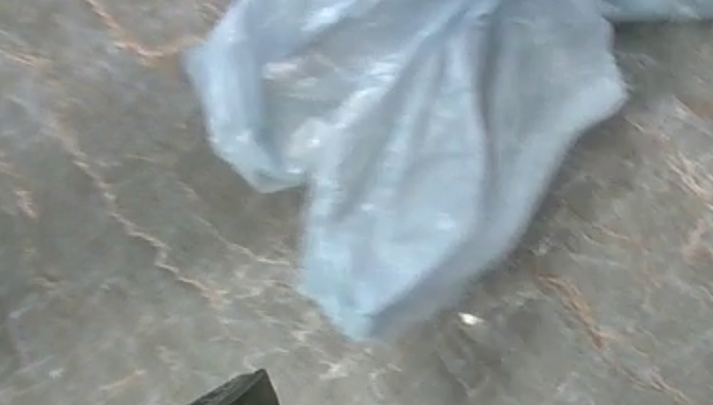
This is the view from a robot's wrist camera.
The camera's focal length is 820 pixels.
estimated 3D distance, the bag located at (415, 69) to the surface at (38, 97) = 7.5 in.
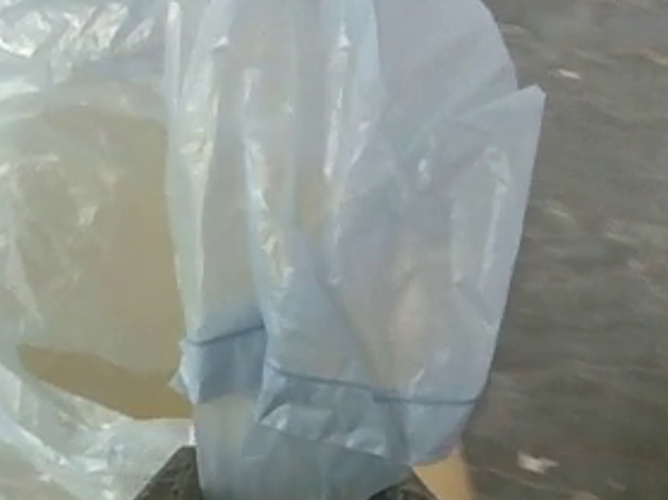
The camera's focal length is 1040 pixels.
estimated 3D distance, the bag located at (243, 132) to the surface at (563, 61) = 14.6 in.
